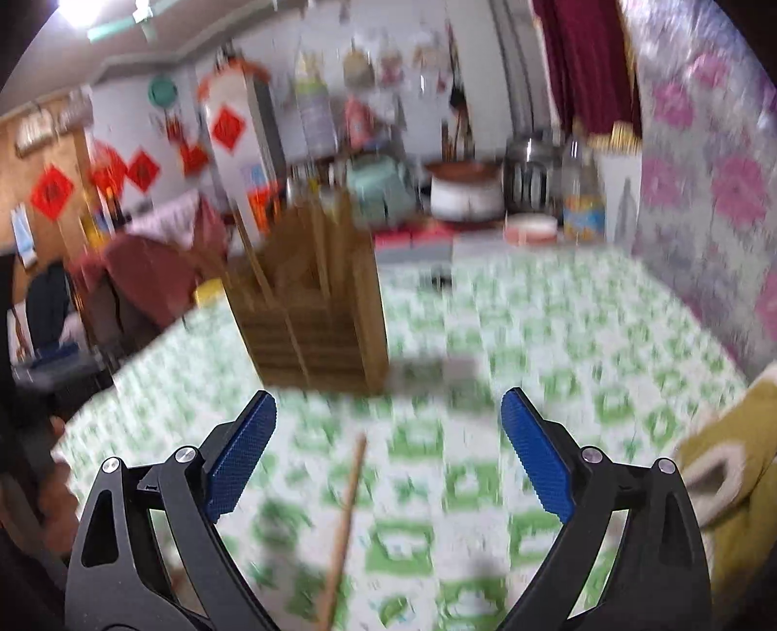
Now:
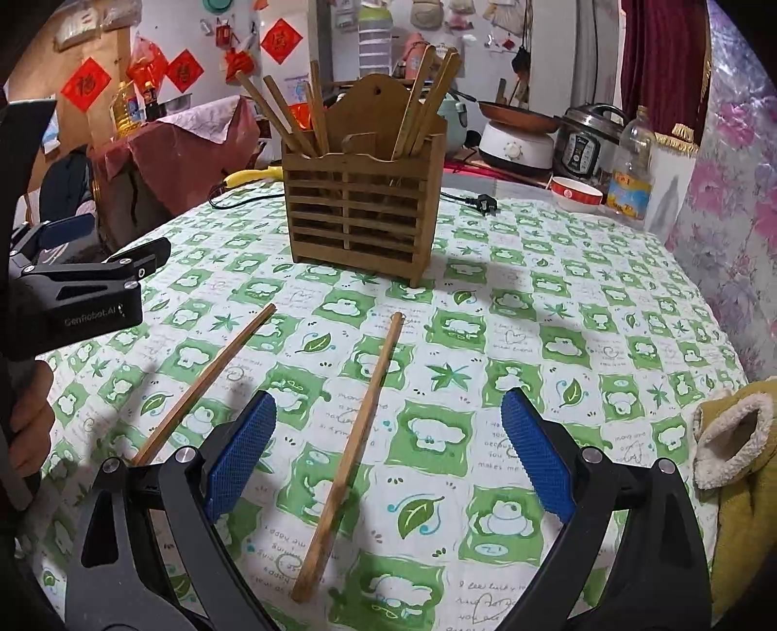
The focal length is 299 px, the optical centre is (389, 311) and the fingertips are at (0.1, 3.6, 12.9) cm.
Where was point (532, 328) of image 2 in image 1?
[489, 420]
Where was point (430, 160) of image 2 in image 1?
[356, 282]
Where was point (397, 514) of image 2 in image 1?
[378, 610]
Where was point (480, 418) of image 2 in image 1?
[441, 524]
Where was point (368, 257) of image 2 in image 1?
[327, 379]
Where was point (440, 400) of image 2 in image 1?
[404, 513]
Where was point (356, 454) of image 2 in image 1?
[340, 567]
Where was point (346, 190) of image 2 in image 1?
[289, 322]
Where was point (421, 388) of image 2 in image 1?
[387, 505]
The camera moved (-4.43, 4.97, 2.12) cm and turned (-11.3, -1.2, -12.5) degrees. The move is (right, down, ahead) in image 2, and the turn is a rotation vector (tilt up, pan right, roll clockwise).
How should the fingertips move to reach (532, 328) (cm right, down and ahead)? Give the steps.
In image 1: (489, 420)
Lens distortion: too large to triangulate
Depth by eye: about 23.1 cm
Right of the camera: about 12.0 cm
Down from the camera: about 1.5 cm
Offset = (right, down, depth) - fingertips = (12.0, 1.5, 23.1) - (0.1, 3.6, 12.9) = (11.9, -2.1, 10.2) cm
If I closed now, would that point be between the fingertips? no
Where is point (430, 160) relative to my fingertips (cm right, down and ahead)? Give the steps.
In image 1: (356, 282)
Lens distortion: too large to triangulate
Depth by eye: about 21.1 cm
Right of the camera: about 3.2 cm
Down from the camera: about -11.7 cm
Offset = (right, down, depth) - fingertips = (3.2, -11.7, 21.1) - (0.1, 3.6, 12.9) = (3.1, -15.3, 8.2) cm
If I closed now, would that point be between the fingertips? no
